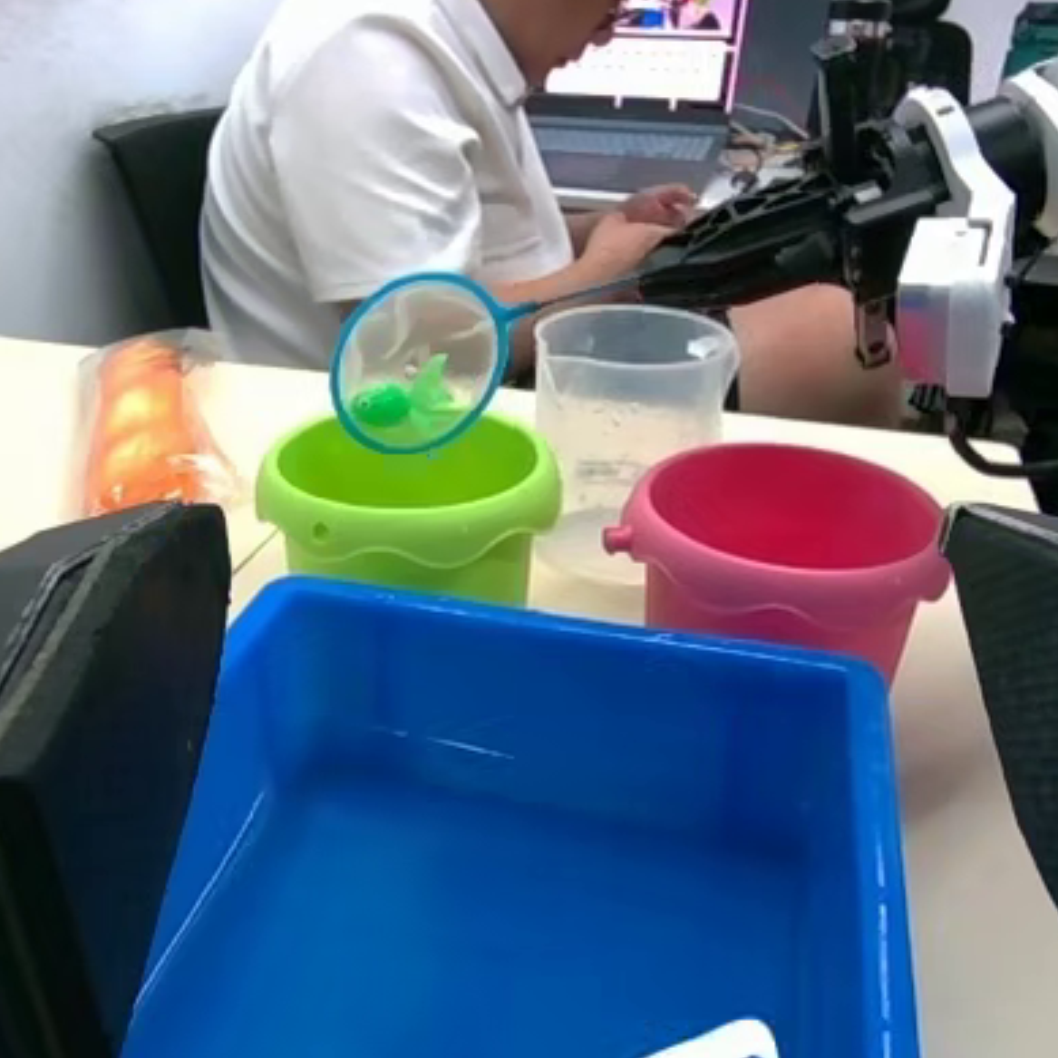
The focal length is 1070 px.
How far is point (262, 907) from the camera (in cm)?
30.5
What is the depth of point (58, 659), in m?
0.064
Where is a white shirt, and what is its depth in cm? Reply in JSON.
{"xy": [371, 148], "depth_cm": 83.2}
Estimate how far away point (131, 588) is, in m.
0.072
